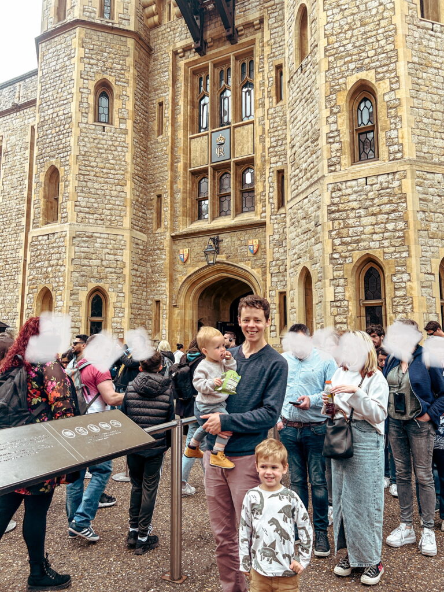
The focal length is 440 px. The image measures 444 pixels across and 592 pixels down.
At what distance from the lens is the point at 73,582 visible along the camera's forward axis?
298 cm

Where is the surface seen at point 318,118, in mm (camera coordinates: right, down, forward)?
(1999, -3658, 9047)

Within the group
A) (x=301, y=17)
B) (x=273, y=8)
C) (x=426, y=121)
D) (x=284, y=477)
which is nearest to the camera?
(x=284, y=477)

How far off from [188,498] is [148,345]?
1.71 m

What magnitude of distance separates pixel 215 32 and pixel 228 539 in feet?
47.2

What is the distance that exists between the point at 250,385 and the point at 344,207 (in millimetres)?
6790

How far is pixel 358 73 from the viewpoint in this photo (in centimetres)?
857

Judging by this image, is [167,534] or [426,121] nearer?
[167,534]

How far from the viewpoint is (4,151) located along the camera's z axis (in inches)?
661

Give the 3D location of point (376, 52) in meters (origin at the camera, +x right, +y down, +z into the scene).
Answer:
(2.97, -4.68, 8.42)

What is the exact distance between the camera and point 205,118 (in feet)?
45.4

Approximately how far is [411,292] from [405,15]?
5243mm

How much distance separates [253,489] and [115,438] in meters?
0.91

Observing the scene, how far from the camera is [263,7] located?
12.4m

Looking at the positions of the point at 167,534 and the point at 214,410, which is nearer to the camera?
the point at 214,410

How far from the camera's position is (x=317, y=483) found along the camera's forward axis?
11.6ft

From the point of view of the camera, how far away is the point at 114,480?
17.3 ft

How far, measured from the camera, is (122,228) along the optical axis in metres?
12.9

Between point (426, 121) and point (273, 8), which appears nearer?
point (426, 121)

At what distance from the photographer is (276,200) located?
1158 centimetres

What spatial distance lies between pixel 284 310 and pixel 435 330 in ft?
21.1

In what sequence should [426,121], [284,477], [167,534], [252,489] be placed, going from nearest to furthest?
[252,489] < [167,534] < [284,477] < [426,121]

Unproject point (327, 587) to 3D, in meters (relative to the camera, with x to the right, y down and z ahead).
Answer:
(0.70, 1.95, 2.93)
